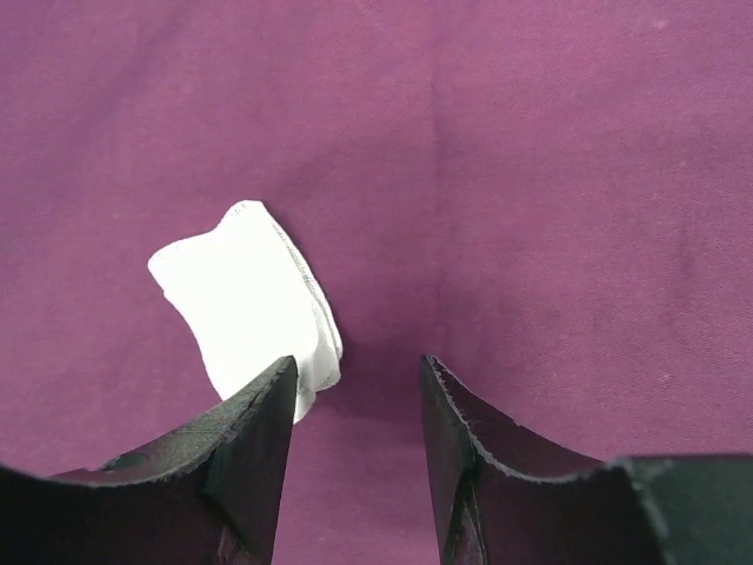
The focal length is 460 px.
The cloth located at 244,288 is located 5.0 cm from the end effector's fingertips.
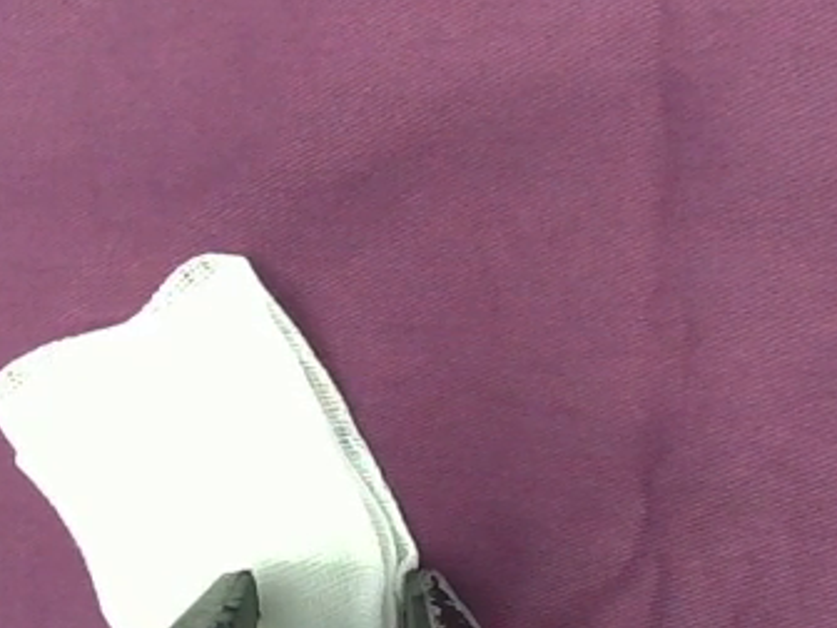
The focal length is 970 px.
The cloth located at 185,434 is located 3.3 cm from the end effector's fingertips.
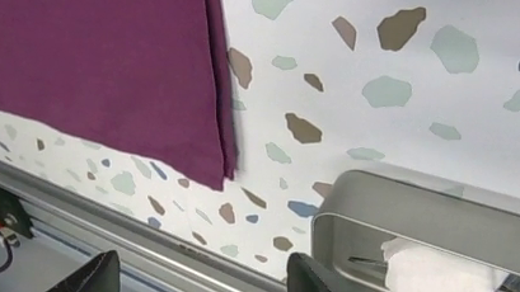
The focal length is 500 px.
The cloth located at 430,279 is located 14.8 cm from the end effector's fingertips.
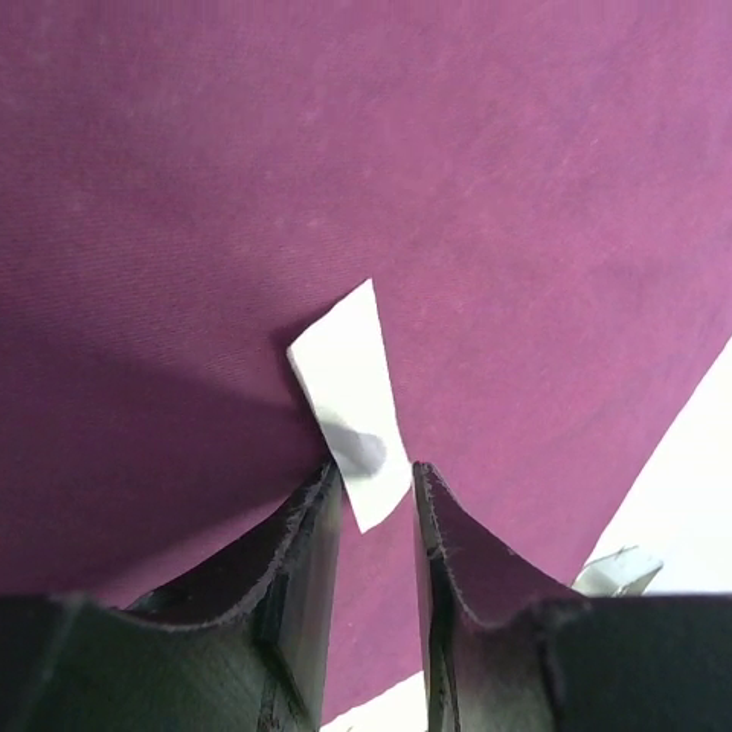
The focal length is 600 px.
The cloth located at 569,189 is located 9.0 cm from the end effector's fingertips.
